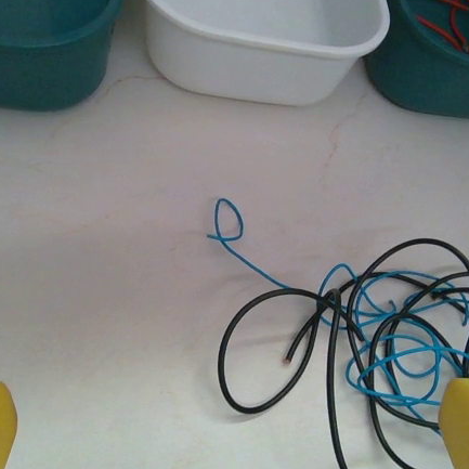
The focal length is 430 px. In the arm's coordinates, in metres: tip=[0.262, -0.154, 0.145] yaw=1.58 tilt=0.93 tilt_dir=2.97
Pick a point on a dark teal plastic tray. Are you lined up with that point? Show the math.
Dark teal plastic tray: at (25, 47)
Spot straight below the gripper: (164, 432)
Error right in the image ≈ -0.083 m
Error up in the image ≈ 0.168 m
Image right, in the arm's axes = (cos(yaw), sin(yaw)) = (cos(1.58), sin(1.58)) = (-0.009, 1.000)
Image up, in the arm's axes = (-sin(yaw), cos(yaw)) = (-1.000, -0.009)
Move = error right * image right + error up * image up = -0.083 * (-0.009, 1.000) + 0.168 * (-1.000, -0.009) = (-0.167, -0.085) m
Target = tip + move = (0.262, -0.154) + (-0.167, -0.085) = (0.095, -0.239) m
Distance to move = sqrt((-0.167)^2 + (-0.085)^2) = 0.187 m
Lined up (within 0.02 m)? 0.187 >= 0.02, so no
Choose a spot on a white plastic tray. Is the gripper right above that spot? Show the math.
White plastic tray: at (260, 43)
Spot straight below the gripper: (164, 432)
Error right in the image ≈ 0.037 m
Error up in the image ≈ 0.199 m
Image right, in the arm's axes = (cos(yaw), sin(yaw)) = (cos(1.58), sin(1.58)) = (-0.009, 1.000)
Image up, in the arm's axes = (-sin(yaw), cos(yaw)) = (-1.000, -0.009)
Move = error right * image right + error up * image up = 0.037 * (-0.009, 1.000) + 0.199 * (-1.000, -0.009) = (-0.199, 0.035) m
Target = tip + move = (0.262, -0.154) + (-0.199, 0.035) = (0.063, -0.119) m
Distance to move = sqrt((-0.199)^2 + 0.035^2) = 0.202 m
Lined up (within 0.02 m)? 0.202 >= 0.02, so no
